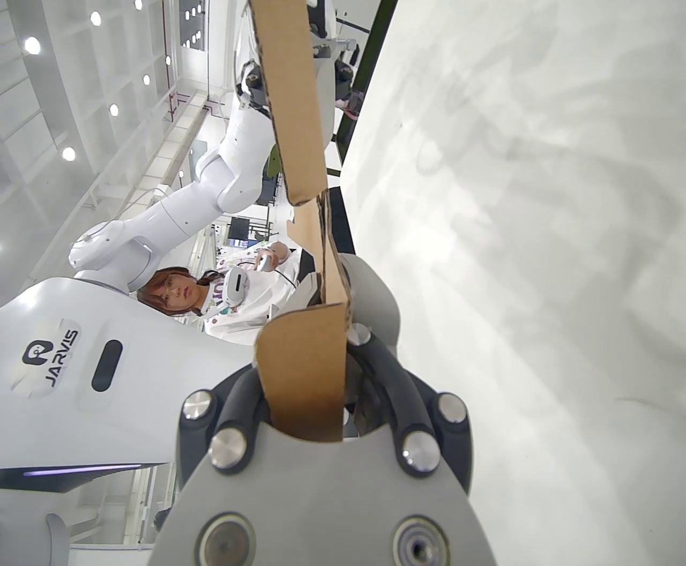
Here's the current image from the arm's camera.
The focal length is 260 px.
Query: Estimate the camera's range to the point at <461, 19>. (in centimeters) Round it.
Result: 28 cm
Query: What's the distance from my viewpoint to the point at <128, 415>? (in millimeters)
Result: 321 mm
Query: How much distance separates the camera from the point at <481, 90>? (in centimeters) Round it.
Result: 25 cm
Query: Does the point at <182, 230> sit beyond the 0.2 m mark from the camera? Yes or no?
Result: yes
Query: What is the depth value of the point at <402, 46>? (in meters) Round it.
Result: 0.41 m
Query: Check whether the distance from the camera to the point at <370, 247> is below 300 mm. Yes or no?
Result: no
